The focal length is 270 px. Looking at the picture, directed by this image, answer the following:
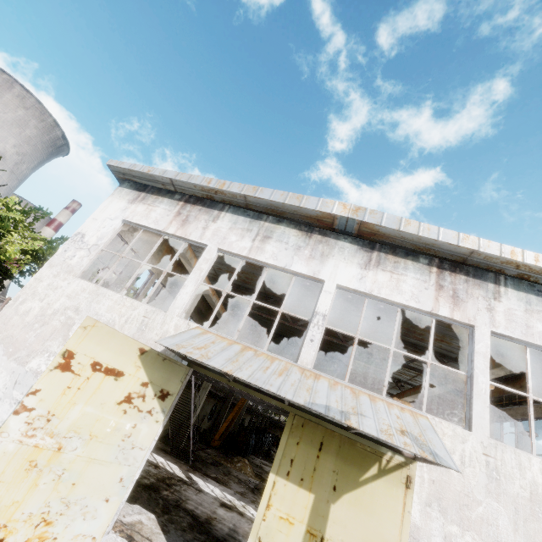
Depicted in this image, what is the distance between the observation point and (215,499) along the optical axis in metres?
11.5

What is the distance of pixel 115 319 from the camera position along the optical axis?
26.4 feet

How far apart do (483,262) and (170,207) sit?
1054 cm

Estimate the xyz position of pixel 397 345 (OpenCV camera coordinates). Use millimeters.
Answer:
(7026, 4112, 15039)

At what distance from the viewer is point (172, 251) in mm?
15297

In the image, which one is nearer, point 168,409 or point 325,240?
point 168,409

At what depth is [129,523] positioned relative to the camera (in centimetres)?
704

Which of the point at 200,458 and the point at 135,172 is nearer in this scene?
the point at 135,172

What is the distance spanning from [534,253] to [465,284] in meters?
1.93

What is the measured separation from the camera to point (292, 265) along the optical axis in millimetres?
8594

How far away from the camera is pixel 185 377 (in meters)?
7.03

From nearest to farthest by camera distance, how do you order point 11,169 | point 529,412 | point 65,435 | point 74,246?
1. point 65,435
2. point 529,412
3. point 74,246
4. point 11,169

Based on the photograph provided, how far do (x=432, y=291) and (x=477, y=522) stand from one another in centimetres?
504

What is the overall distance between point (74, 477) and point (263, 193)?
8.67m

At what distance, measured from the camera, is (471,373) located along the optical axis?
675cm

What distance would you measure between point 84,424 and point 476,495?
802cm

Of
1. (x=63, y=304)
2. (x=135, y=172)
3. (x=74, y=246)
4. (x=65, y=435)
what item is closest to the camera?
(x=65, y=435)

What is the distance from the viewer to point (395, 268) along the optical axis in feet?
27.2

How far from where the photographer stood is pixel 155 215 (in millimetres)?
10133

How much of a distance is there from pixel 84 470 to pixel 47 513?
29.1 inches

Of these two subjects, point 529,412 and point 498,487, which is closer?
point 498,487

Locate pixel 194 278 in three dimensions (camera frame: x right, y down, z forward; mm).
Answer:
(-2433, 228, 8602)

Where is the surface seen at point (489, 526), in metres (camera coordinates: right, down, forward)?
(4.22, 4.94, 5.24)
